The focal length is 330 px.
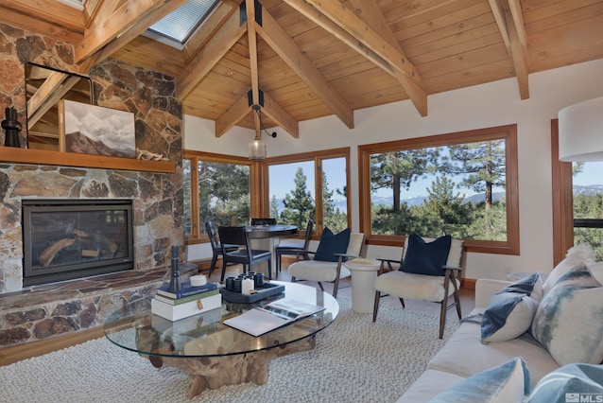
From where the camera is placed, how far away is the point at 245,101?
5487 mm

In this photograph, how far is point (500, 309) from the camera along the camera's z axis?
166 cm

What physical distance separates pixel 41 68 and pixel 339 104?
146 inches

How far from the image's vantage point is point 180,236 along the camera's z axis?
16.0 feet

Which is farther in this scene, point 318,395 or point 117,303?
point 117,303

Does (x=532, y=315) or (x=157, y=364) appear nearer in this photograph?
(x=532, y=315)

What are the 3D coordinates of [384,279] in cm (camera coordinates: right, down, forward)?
(77, 72, 307)

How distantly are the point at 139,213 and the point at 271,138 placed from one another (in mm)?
2968

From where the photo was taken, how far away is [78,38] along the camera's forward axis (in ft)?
12.4

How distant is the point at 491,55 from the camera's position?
12.4ft

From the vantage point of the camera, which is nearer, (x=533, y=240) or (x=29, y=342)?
(x=29, y=342)

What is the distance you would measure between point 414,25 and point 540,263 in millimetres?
3091

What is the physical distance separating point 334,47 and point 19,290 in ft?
14.5

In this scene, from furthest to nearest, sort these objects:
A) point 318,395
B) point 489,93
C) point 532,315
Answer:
1. point 489,93
2. point 318,395
3. point 532,315

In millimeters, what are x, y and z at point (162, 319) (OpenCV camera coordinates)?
(-862, 728, 2052)

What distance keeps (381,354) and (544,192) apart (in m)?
2.87

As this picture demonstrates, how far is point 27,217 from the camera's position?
3439mm

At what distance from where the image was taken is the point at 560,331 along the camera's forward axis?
1.39 metres

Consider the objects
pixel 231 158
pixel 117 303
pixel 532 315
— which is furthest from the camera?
pixel 231 158

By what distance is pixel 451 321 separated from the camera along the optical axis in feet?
10.3

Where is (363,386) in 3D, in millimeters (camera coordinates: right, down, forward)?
(387, 1155, 2073)

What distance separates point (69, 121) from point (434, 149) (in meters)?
4.60

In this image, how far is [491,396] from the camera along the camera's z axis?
705 mm
